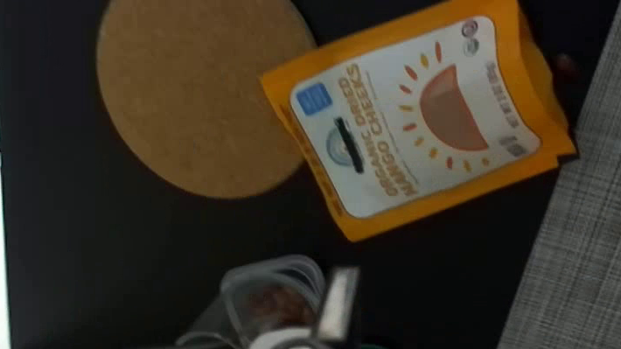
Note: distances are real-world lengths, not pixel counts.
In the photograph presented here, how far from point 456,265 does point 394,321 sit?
0.247 ft

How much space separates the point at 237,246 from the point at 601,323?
0.296m

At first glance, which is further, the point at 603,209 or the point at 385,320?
the point at 385,320

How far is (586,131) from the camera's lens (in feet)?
1.361

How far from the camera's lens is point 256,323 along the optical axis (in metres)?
0.505

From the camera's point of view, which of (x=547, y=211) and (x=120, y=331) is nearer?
(x=547, y=211)

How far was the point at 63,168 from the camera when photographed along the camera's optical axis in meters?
0.579

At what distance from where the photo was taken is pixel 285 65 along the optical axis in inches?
18.25

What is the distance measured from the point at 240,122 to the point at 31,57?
7.30 inches

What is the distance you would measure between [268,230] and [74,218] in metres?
0.181

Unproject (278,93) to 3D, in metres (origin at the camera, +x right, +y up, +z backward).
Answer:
(-0.021, 0.057, -0.468)

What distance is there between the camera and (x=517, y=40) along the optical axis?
37.1cm

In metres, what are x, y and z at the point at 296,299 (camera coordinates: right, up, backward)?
(-0.010, -0.098, -0.502)

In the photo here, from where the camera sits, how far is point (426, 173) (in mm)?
443

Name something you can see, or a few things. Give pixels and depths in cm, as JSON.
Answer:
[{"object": "orange packet", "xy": [429, 113], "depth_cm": 41.6}, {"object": "grey mat", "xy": [605, 268], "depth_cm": 43.8}]

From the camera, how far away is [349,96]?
0.458 metres

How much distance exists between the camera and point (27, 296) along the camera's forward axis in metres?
0.647

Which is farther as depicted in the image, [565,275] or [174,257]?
[174,257]
